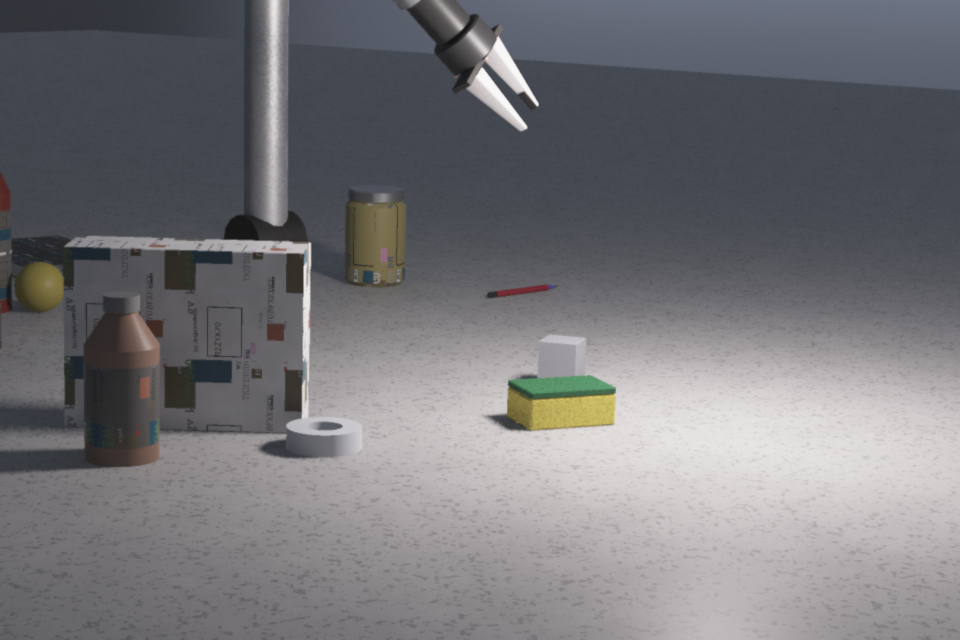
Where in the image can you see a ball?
(39,286)

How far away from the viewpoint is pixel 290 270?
1.74 metres

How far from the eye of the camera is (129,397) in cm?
163.5

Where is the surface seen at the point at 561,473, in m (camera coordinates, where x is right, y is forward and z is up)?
(0.067, 1.665, -0.127)

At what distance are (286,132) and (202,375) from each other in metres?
0.52

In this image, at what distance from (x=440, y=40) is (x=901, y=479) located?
59.1 centimetres

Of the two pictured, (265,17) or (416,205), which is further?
(416,205)

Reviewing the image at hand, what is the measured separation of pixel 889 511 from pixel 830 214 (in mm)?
1770

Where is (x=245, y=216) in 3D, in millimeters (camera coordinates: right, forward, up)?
(-257, 2209, 113)

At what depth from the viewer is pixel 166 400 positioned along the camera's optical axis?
5.786 feet

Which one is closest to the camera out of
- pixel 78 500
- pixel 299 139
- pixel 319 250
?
pixel 78 500

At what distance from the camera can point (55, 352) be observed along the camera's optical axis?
6.803ft

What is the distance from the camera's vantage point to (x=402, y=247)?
2514 millimetres

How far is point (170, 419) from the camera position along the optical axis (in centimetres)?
176.7

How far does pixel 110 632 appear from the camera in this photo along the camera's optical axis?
4.137ft

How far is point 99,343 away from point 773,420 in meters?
0.63

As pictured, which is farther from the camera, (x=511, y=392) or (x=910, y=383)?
(x=910, y=383)

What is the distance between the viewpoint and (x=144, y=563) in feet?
4.59

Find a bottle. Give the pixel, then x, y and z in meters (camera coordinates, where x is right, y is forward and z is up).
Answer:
(121, 386), at (-0.290, 1.632, -0.054)
